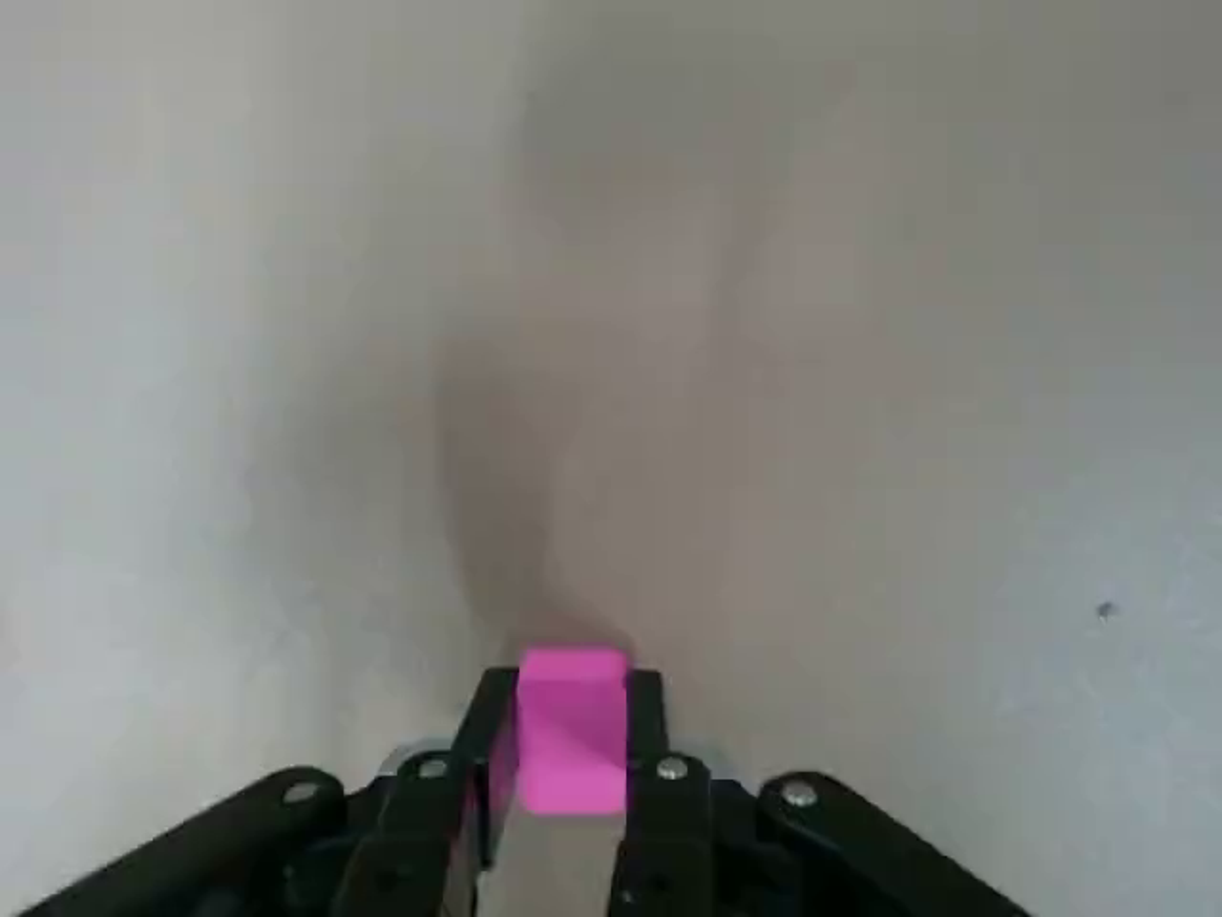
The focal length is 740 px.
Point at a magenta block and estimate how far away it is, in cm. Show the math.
Position in the image: (569, 686)
Endpoints: (572, 648), (572, 814)
Size in the image = 814 - 648 = 166 px
True size ≈ 3.3 cm
Distance from the camera = focal length * true size / size in the image = 740 * 3.3 / 166 = 14.7 cm
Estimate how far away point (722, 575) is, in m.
0.157
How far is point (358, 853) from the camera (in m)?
0.083
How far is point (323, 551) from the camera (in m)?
0.157
